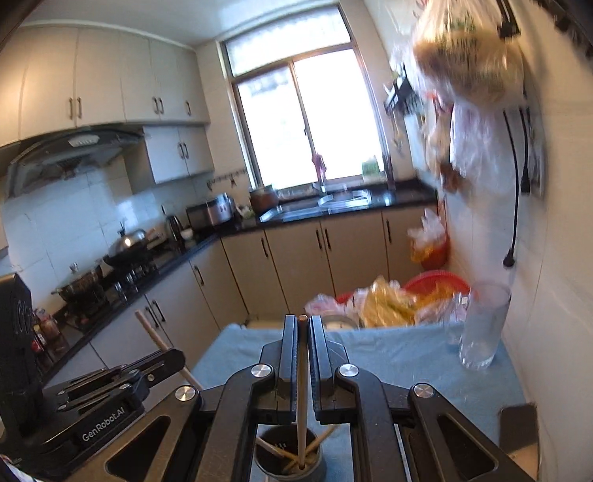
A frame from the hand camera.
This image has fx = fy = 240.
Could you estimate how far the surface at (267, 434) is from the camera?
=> 0.230 m.
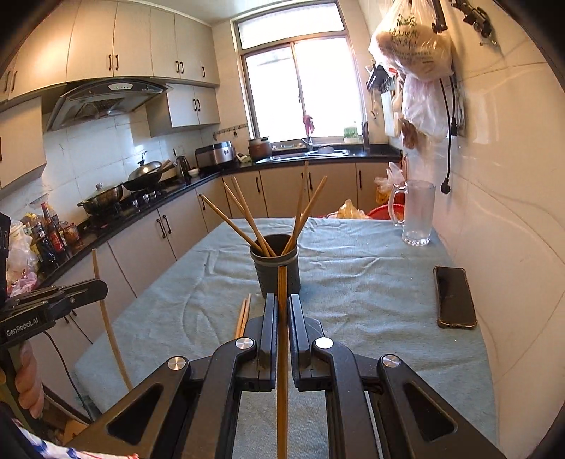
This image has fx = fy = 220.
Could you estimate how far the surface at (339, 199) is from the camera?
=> 1.540 m.
